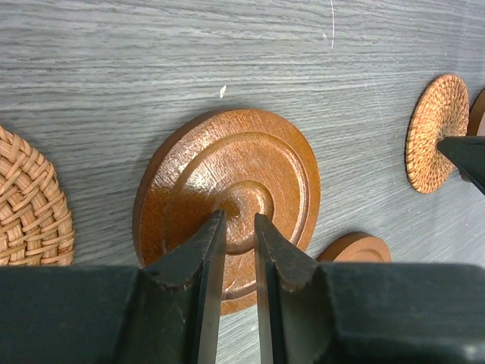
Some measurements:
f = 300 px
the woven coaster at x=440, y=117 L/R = Right.
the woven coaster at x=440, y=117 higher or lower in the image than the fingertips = Higher.
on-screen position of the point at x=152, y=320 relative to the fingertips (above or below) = Below.
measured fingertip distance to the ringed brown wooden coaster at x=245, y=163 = 3 centimeters.
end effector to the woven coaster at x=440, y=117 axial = 13 centimeters.
